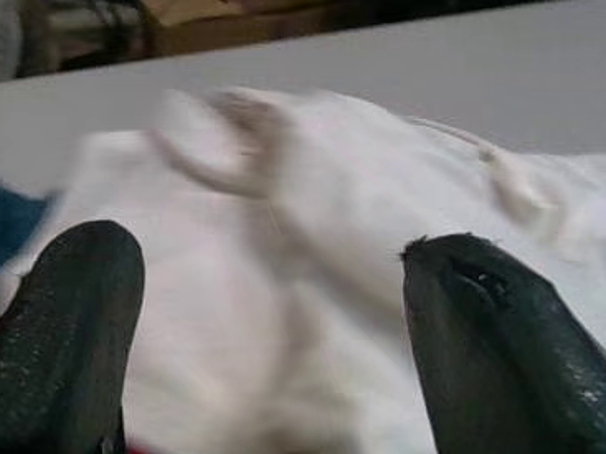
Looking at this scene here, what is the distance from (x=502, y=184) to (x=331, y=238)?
0.359 feet

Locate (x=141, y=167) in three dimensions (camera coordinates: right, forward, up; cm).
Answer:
(-7.0, 28.6, 2.5)

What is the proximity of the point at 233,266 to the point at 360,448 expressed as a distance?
0.082 meters

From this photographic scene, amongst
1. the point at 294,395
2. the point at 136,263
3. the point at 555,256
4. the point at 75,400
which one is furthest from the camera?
the point at 555,256

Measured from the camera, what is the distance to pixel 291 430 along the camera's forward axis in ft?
0.534

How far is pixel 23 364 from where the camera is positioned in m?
0.062

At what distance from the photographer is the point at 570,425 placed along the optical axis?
0.065 m

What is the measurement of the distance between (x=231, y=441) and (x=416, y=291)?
0.270 feet

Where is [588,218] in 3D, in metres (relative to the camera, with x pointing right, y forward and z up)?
(0.105, 0.267, 0.003)

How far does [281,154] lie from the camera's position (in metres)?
0.252

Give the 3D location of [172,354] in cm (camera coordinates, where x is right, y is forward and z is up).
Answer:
(-3.5, 17.9, -3.4)

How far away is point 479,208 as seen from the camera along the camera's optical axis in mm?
242

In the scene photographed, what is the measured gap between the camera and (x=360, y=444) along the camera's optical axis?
15.0 cm

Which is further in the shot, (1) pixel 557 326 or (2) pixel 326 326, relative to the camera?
(2) pixel 326 326

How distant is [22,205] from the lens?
28.4 centimetres

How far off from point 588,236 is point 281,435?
0.488 feet

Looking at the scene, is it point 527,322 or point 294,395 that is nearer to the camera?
point 527,322

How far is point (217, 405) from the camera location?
16.8cm

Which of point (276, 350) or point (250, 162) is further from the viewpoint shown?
point (250, 162)

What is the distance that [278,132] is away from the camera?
0.266 m

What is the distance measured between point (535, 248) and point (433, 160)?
0.158 ft

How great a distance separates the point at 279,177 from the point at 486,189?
8.3 cm

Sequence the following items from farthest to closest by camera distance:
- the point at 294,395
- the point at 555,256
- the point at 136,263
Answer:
the point at 555,256
the point at 294,395
the point at 136,263
